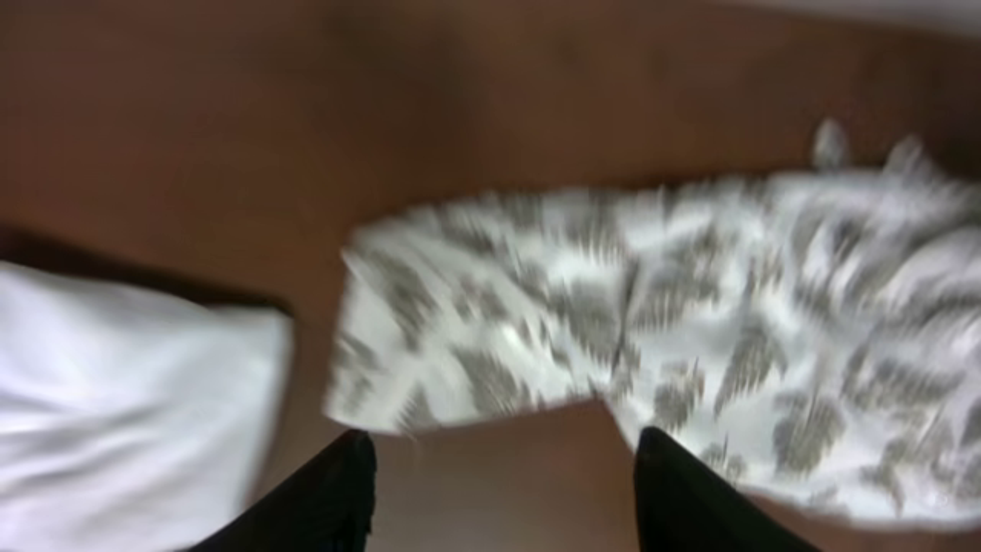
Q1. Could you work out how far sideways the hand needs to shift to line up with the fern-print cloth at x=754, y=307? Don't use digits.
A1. Right by twenty-one centimetres

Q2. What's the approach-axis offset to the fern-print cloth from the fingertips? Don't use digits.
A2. Twenty-eight centimetres

